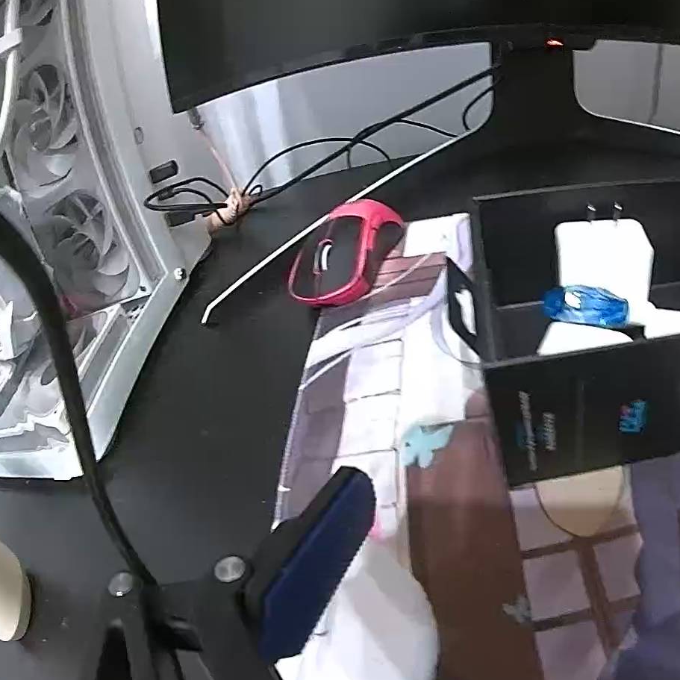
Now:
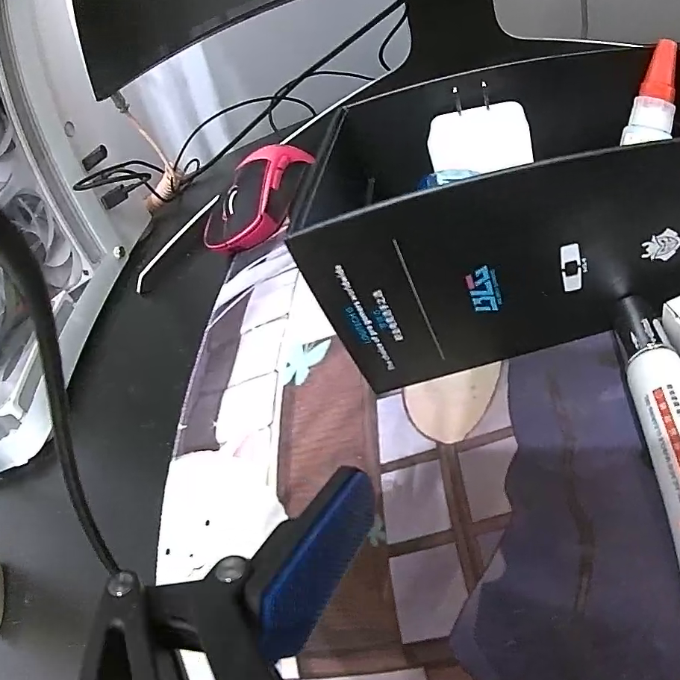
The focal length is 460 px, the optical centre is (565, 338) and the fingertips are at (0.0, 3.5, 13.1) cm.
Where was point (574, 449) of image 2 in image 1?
out of view
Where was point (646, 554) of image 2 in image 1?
out of view
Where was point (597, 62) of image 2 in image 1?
out of view
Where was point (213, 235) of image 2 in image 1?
[301, 286]
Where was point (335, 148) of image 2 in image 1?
[482, 251]
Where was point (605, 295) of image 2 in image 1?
out of view
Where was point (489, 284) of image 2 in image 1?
[638, 412]
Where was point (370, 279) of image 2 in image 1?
[547, 405]
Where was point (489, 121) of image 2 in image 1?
[616, 236]
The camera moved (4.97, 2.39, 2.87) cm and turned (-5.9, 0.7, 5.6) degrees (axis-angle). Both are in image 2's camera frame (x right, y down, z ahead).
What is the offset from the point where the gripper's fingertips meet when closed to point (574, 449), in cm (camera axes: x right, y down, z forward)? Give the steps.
In image 1: out of view, so can't triangulate
Depth ≈ 14.1 cm
Right of the camera = (x - centre x) × depth / focal length = (574 - 565) × 14.1 / 460 = 0.3 cm
Down from the camera = (y - centre y) × depth / focal length = (449 - 338) × 14.1 / 460 = 3.4 cm
Offset = (right, down, depth) - fingertips = (0.3, 3.4, 14.1) - (0.0, 3.5, 13.1) = (0.3, -0.1, 1.0) cm
Would closing now pinch that exact spot? maybe
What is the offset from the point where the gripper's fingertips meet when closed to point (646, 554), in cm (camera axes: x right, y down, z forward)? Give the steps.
In image 1: out of view, so can't triangulate
Depth ≈ 11.7 cm
Right of the camera ≈ 2.3 cm
Down from the camera ≈ 6.1 cm
Offset = (right, down, depth) - fingertips = (2.3, 6.1, 11.7) - (0.0, 3.5, 13.1) = (2.3, 2.6, -1.4) cm
Would closing now pinch that exact spot? no
